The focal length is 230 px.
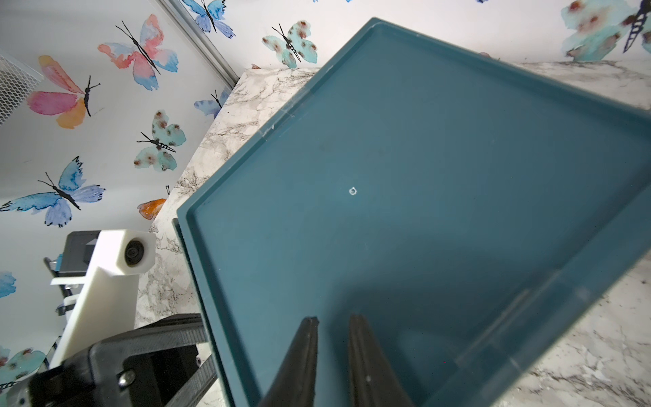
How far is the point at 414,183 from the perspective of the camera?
118mm

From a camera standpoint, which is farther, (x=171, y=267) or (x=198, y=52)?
(x=198, y=52)

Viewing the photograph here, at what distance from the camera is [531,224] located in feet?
0.30

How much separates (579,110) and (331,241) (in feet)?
0.42

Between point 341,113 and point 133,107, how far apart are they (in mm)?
640

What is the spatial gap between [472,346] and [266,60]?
27.25 inches

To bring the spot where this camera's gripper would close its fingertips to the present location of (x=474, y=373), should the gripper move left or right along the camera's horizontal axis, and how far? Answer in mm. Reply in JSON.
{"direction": "right", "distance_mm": 51}

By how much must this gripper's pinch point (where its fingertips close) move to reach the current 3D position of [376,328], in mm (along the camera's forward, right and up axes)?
(3, 21, 0)

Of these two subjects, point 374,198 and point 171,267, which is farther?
point 171,267

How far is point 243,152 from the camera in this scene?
16.9cm

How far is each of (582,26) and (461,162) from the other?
38.6cm

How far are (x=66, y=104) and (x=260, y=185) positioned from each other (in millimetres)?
599

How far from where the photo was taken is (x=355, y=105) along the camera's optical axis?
15.1cm

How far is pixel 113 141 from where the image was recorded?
1.746 ft

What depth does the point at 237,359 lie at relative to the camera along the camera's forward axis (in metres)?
0.11

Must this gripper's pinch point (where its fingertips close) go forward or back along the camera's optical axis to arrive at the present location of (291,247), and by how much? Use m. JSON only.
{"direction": "forward", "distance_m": 0.033}

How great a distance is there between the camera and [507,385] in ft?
0.25

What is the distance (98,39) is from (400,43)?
2.159 feet

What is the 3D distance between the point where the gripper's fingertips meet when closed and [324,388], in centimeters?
2.2

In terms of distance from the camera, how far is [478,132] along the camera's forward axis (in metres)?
0.12

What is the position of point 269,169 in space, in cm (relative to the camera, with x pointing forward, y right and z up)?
(15.8, -4.0, 2.2)

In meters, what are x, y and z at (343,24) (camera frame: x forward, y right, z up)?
(0.436, 0.032, 0.319)

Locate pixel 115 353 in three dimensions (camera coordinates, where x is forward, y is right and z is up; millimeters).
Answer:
(124, -116, -77)

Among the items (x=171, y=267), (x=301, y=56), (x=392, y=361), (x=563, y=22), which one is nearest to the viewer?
(x=392, y=361)

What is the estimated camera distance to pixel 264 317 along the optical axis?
0.387 ft

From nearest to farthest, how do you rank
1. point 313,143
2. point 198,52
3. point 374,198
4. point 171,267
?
point 374,198 → point 313,143 → point 171,267 → point 198,52

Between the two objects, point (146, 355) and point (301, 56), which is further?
point (301, 56)
